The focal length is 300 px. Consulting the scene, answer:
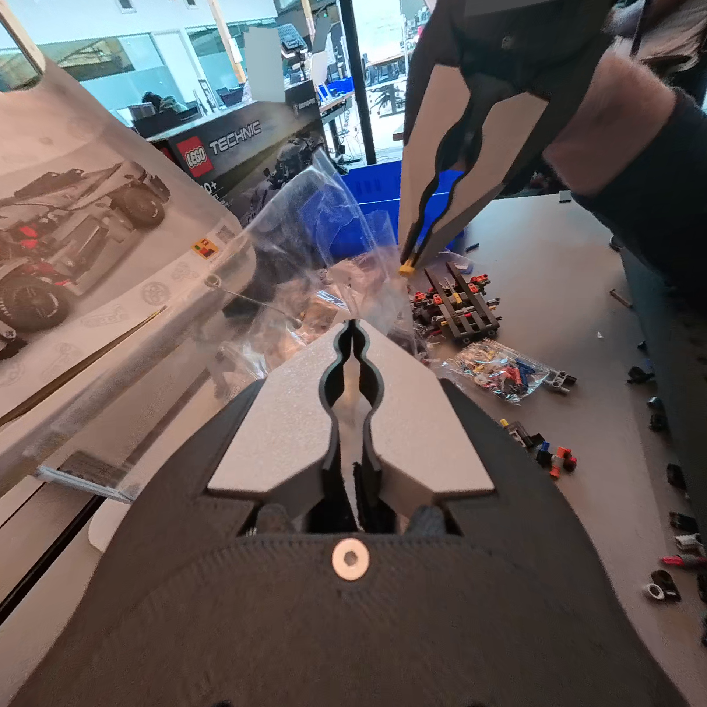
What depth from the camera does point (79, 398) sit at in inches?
7.24

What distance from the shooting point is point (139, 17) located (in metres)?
4.481

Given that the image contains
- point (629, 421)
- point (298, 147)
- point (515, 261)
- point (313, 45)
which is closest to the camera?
point (629, 421)

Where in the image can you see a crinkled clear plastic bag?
(325, 229)

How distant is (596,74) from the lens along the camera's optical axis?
0.186 meters

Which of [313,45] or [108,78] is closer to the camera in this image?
[313,45]

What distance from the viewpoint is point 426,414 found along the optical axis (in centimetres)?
8.2

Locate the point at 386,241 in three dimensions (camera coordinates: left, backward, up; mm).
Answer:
(-24, -215, 82)

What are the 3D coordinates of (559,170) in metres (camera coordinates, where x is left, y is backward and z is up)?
(-0.178, -0.256, 0.158)

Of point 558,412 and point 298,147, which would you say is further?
point 298,147

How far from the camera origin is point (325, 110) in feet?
9.312

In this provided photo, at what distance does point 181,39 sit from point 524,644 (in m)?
7.372

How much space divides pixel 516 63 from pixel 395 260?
4.47 inches

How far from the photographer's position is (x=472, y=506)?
61 millimetres

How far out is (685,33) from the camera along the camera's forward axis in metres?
1.203

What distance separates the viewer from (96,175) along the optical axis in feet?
0.778

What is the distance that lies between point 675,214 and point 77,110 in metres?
0.484

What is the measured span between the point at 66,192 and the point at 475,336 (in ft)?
1.325
